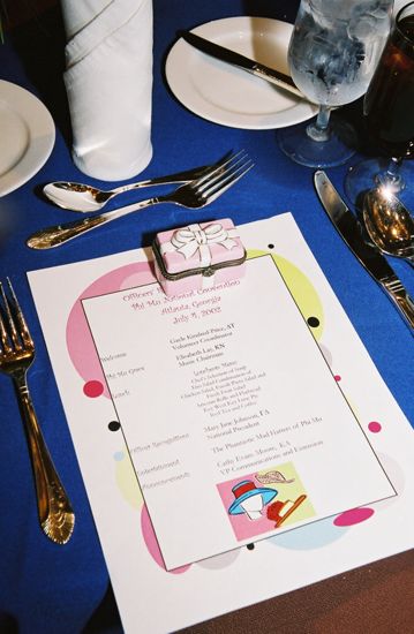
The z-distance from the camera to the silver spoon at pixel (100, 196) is 81.1 centimetres.
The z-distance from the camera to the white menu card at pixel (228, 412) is 71.4 centimetres.
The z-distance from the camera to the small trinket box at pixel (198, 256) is 73.3 centimetres.
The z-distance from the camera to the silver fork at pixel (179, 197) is 81.9 centimetres.
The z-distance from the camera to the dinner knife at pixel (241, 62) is 89.4 centimetres.
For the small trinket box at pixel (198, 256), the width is 6.7 centimetres.
